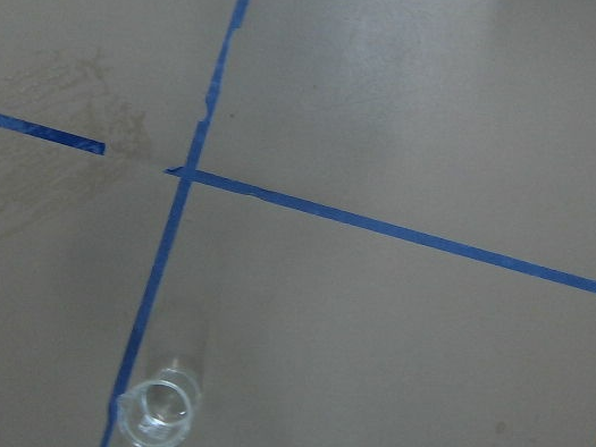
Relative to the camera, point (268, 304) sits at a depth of 16.9 inches.
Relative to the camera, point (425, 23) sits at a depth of 17.9 inches.
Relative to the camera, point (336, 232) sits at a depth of 17.2 inches.
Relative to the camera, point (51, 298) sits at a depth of 16.7 inches.
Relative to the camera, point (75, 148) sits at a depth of 17.1 inches.
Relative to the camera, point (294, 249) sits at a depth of 17.1 inches.
